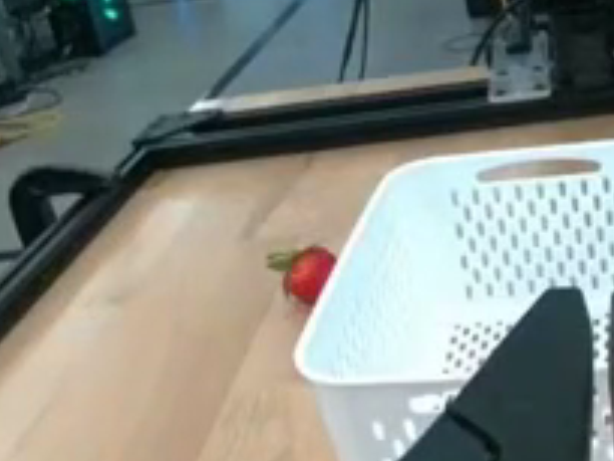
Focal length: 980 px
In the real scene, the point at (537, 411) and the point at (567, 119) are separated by 28 inches, point to point.
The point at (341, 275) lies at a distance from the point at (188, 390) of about 6 inches.
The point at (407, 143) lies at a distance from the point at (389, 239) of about 13 inches.
